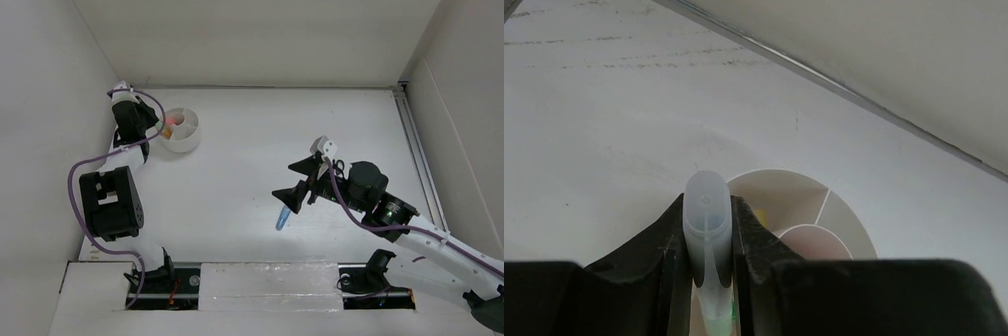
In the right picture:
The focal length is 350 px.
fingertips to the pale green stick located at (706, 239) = 49 mm
